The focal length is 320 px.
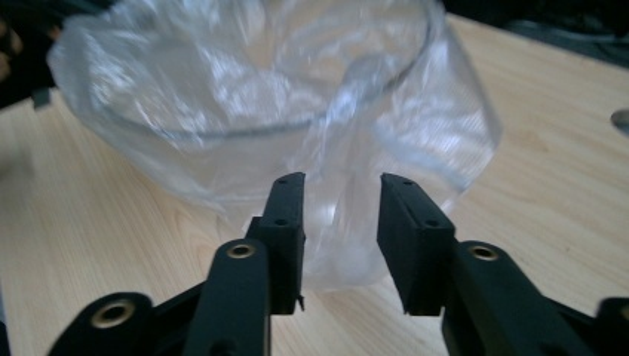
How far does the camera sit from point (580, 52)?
57.87 inches

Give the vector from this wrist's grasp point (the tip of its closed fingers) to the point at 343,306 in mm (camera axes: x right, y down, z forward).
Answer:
(11, 82, 108)

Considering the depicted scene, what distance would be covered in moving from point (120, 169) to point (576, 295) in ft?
1.31

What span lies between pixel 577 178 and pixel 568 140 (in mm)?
48

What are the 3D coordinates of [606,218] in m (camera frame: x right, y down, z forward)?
(0.222, 0.031, 0.244)

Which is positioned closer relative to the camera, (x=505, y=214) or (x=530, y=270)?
(x=530, y=270)

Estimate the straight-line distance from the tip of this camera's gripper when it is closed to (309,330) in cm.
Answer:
13.9

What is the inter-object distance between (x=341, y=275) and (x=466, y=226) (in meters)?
0.11

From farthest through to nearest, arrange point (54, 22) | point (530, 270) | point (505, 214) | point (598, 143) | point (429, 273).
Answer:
1. point (598, 143)
2. point (505, 214)
3. point (530, 270)
4. point (54, 22)
5. point (429, 273)

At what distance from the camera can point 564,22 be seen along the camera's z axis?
5.364ft

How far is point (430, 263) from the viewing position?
73 millimetres

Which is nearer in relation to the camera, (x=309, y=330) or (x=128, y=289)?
(x=309, y=330)

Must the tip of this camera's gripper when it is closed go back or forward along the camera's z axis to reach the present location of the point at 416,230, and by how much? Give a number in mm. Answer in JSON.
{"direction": "back", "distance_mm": 41}

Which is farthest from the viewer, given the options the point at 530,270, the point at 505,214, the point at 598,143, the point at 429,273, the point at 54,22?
the point at 598,143

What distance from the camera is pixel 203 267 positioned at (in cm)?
24.9

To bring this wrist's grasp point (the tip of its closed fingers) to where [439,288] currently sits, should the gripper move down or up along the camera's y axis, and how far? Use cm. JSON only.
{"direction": "down", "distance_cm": 1.9}

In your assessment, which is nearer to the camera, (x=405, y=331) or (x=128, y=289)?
(x=405, y=331)

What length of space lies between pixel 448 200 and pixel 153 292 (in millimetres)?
241

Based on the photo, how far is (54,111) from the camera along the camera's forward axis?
0.41 meters

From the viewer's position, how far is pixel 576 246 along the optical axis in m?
0.23

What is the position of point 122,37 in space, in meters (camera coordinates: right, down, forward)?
(-0.118, -0.086, 0.197)

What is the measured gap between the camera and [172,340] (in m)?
0.06

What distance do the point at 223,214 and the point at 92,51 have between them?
145 millimetres

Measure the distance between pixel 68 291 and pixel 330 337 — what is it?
0.669ft

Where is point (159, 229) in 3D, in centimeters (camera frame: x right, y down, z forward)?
(-13.3, 4.4, 27.7)

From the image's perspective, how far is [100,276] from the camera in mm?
253

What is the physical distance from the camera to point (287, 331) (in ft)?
0.70
